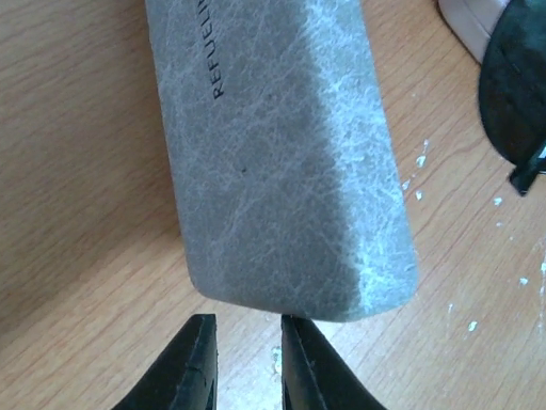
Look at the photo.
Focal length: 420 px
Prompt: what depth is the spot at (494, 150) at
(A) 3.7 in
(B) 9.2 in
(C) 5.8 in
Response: (B) 9.2 in

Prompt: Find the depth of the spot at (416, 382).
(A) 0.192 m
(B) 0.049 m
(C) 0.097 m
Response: (A) 0.192 m

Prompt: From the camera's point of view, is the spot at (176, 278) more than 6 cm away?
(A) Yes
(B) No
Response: (A) Yes

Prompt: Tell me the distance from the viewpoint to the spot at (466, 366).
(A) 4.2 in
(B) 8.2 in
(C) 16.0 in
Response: (B) 8.2 in

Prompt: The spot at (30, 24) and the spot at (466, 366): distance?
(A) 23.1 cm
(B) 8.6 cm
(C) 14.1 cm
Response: (A) 23.1 cm

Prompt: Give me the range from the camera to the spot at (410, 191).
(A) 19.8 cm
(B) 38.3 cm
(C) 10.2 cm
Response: (A) 19.8 cm

